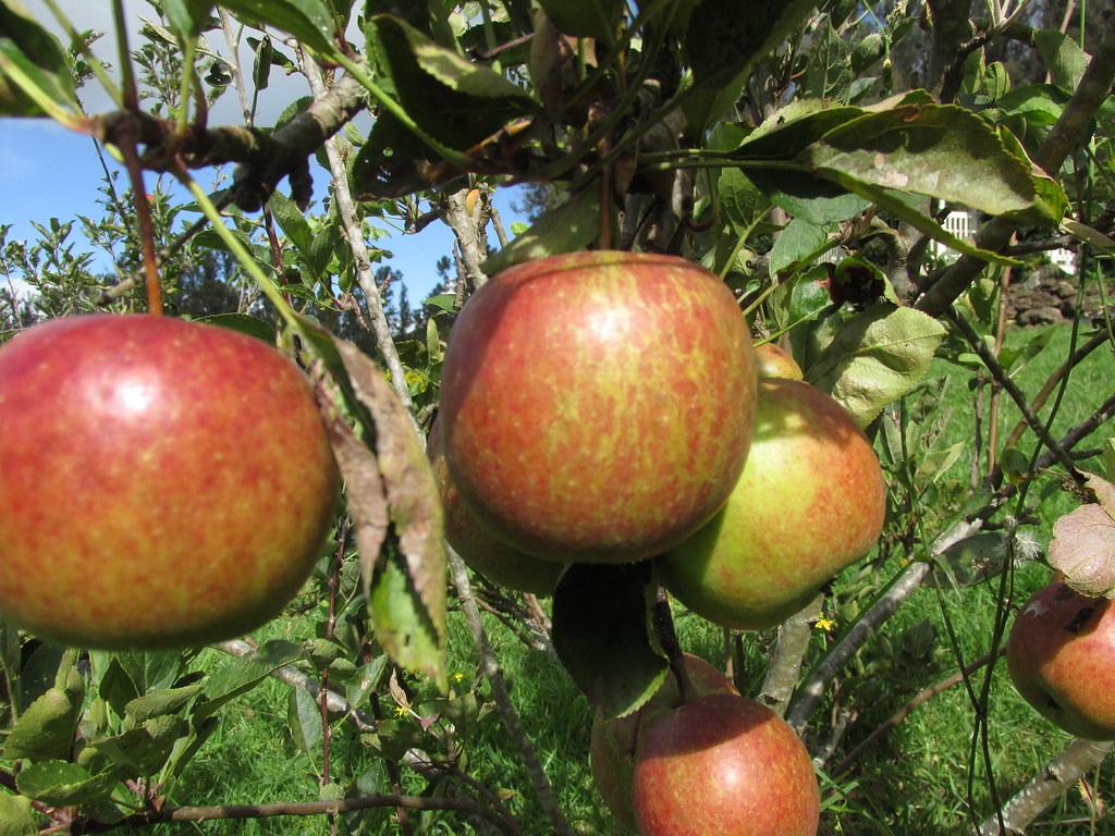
Check the photo: how much farther is the leaf with holes at <877, 358> than the apple stem at <142, 219> (inches)? Leave out the unit. 5
ok so the red apple at <599, 404> and the thin branch at <360, 245>, which one is further away from the camera in this shot thin branch
Estimate the camera's range to the green leaf at <389, 513>. Use inches. Leave out the unit. 10
Say whether the surface at <39, 501> is located less than 6 inches from the camera that shot this. No
how far is the green leaf at <389, 513> from the thin branch at <360, 245> in real life
Use inches. Leave out the unit. 10
Quick one: depth of the surface at <705, 34> (inches)? Leave out the unit. 12
